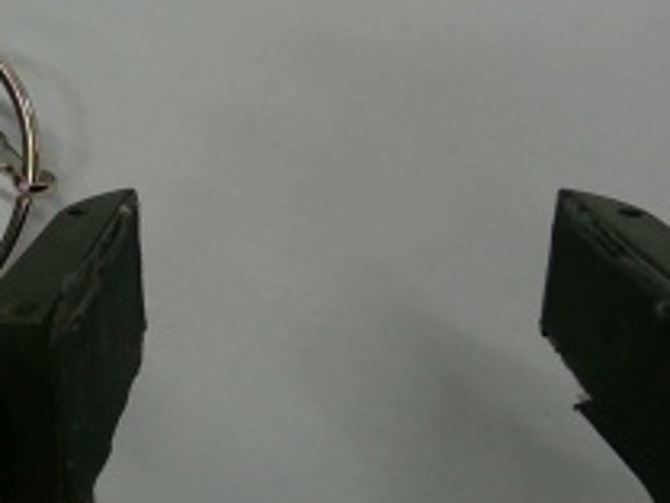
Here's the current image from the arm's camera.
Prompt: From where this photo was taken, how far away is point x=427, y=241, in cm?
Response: About 14.5cm from the camera.

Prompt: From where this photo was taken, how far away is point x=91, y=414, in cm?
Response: About 7.5cm from the camera.

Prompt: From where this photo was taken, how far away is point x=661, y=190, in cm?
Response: About 14.7cm from the camera.

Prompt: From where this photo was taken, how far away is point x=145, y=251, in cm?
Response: About 14.8cm from the camera.

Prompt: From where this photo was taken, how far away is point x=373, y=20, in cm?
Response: About 17.2cm from the camera.

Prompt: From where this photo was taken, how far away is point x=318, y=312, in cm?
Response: About 14.0cm from the camera.

